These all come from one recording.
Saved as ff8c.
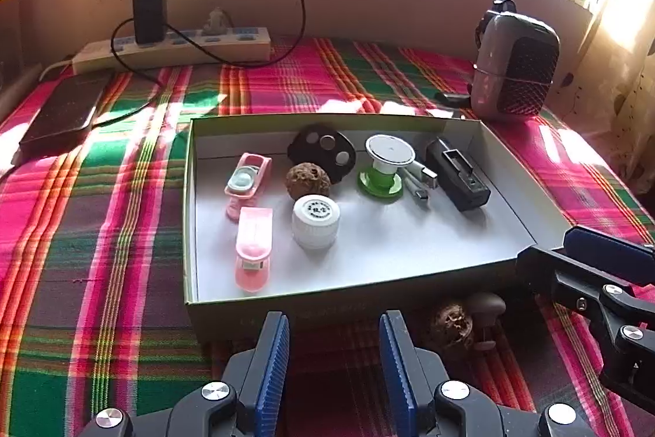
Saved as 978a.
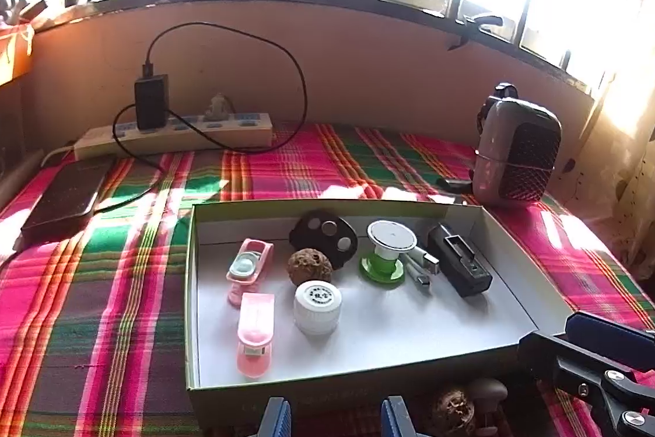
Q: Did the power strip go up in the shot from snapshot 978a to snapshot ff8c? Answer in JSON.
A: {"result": "yes"}
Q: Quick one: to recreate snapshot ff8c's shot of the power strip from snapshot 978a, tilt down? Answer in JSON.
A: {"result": "yes"}
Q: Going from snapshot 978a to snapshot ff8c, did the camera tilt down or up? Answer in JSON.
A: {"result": "down"}
